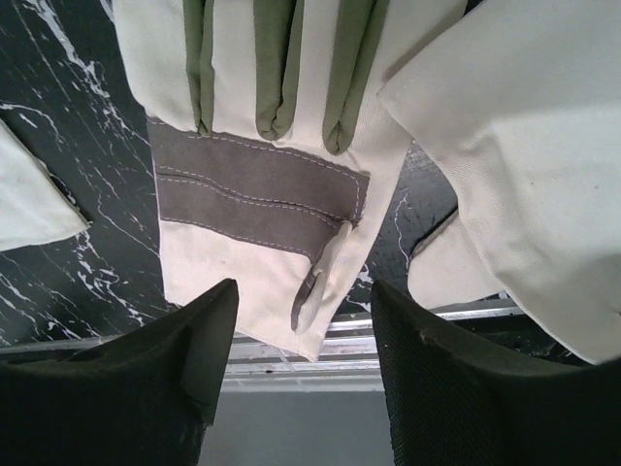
**what's the side-to-side gap from the fingers to the glove seen at (278, 149)**
left: 0.014 m

**Where's the fabric seen at (511, 106) relative to the claw, left or right?
1: left
2: right**
2: right

**How much farther forward along the gripper's axis is the fabric seen at (511, 106) than the fingertips?
1: 0.055 m
2: 0.032 m**
1: 0.055 m

**How much further along its pointing direction must the tool tip go to reach the level of the glove seen at (278, 149)?
1: 0.079 m
2: 0.114 m
3: 0.164 m
4: 0.055 m**
1: 0.079 m

